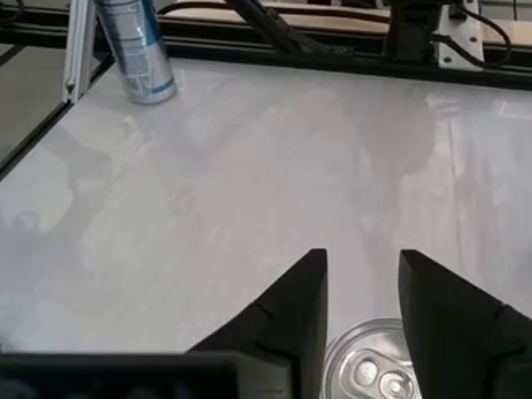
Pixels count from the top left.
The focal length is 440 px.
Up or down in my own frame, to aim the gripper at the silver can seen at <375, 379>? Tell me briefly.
It's down in the gripper's frame.
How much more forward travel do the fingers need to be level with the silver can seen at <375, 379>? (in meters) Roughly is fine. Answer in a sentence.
Only counting the approach direction, the silver can seen at <375, 379> is forward of the fingertip plane by 0.03 meters.
